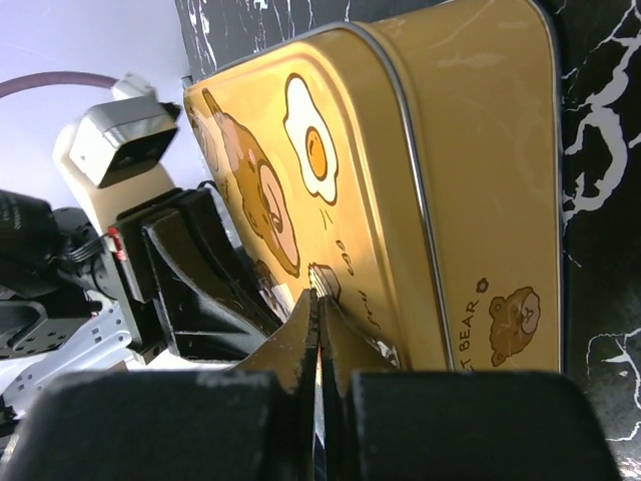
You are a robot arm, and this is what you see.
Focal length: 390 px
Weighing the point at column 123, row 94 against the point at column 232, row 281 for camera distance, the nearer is the point at column 123, row 94.
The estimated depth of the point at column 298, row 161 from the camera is 108 millimeters.
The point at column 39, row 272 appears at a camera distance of 254 millimeters.
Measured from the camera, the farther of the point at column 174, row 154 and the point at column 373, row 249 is the point at column 174, row 154.
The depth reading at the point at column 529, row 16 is 91 millimeters.
